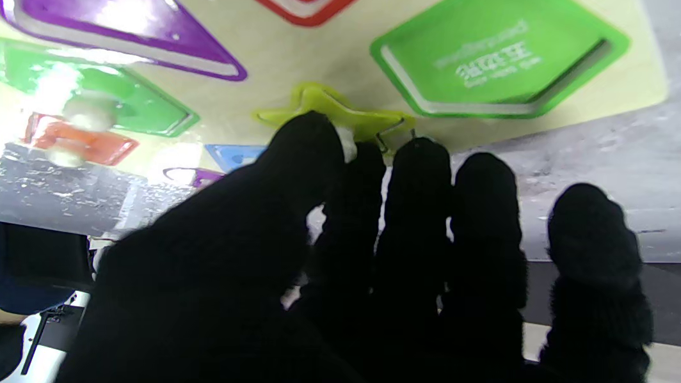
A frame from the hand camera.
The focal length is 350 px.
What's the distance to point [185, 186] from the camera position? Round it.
About 21 cm.

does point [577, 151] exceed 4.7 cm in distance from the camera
Yep.

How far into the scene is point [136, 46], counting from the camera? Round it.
Depth: 9 cm.

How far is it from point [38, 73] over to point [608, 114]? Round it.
Close to 16 cm.

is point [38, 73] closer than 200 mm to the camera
Yep.

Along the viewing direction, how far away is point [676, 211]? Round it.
I'd say 17 cm.

